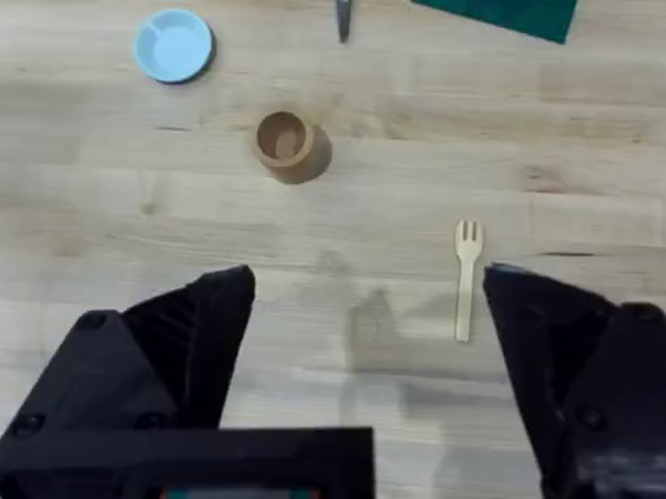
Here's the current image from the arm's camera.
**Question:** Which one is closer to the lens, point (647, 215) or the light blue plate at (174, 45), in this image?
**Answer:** Point (647, 215) is the nearer one.

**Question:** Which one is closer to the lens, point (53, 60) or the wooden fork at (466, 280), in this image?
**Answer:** The wooden fork at (466, 280) is the nearer one.

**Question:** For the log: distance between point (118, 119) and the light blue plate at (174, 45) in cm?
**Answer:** Looks like 9.6 cm.

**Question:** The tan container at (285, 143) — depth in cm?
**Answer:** Maybe 47.6 cm.

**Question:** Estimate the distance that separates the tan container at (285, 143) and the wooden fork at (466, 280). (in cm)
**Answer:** That's roughly 21.2 cm.

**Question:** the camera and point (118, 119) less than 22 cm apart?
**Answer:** no

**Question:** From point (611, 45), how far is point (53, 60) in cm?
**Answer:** Straight line: 57.0 cm.

